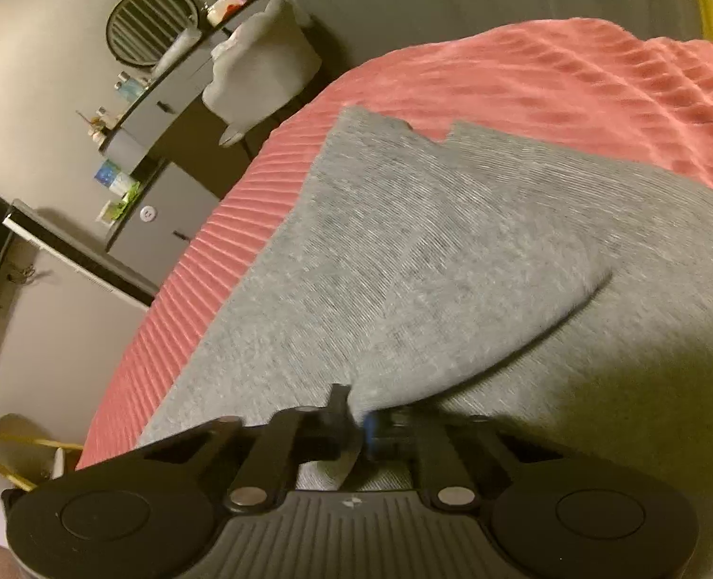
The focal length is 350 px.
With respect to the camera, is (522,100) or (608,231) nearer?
(608,231)

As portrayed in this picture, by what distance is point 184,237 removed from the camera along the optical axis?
1.187 m

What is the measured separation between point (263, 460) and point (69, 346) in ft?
6.097

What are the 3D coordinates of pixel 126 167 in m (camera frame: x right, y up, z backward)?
(-0.872, 0.482, -1.080)

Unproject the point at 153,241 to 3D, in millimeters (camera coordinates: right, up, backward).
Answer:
(-734, 182, -1121)

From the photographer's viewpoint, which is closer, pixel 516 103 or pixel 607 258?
pixel 607 258

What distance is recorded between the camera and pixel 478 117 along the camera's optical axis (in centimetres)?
22.1

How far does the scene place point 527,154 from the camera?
6.83 inches

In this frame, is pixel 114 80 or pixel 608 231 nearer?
pixel 608 231

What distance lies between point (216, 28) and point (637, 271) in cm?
151.3

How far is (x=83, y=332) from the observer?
133.0cm

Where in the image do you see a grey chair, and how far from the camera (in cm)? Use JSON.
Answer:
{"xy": [263, 69], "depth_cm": 94.9}

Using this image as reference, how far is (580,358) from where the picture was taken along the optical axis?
11.3 centimetres

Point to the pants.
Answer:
[419,253]

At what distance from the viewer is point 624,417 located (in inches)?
3.61

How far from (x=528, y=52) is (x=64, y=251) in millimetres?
1518

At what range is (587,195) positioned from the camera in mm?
140

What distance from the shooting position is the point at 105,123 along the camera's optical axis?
3.603 ft

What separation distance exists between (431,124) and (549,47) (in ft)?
0.416
